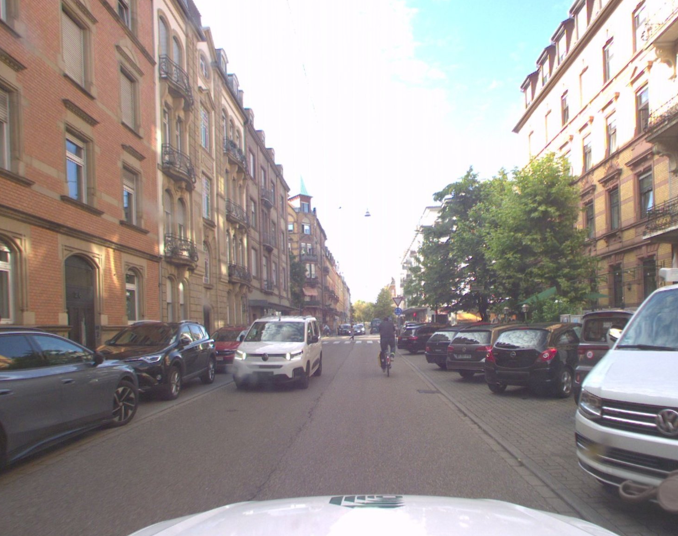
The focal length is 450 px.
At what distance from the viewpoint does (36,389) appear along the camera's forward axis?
16.0ft

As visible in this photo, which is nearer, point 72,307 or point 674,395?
point 674,395

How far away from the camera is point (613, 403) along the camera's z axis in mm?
3280

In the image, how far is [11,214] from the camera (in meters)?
10.7

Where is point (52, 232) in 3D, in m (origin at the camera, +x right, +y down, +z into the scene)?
(-7.32, -0.84, 12.08)

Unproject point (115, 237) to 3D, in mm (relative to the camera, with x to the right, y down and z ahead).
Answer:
(-7115, -894, 14914)

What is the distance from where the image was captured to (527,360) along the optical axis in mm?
8536

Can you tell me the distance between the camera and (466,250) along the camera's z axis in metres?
27.0

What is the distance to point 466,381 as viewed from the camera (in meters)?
11.5

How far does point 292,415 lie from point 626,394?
548 cm

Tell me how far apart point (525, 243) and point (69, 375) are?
19.8 metres

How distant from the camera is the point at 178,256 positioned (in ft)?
64.1

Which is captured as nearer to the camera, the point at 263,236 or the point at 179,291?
the point at 179,291

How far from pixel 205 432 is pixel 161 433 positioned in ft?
1.96

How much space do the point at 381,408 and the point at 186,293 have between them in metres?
14.7

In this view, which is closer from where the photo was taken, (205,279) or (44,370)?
(44,370)

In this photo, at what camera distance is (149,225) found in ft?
57.1

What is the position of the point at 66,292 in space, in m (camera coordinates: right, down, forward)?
(-7.32, 0.72, 12.48)

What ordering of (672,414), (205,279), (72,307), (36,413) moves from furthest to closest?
(205,279) → (72,307) → (36,413) → (672,414)

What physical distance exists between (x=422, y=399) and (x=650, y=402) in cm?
617

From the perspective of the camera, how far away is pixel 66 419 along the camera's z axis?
5310 millimetres

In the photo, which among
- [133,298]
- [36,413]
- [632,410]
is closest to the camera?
[632,410]

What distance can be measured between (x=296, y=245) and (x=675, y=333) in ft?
215
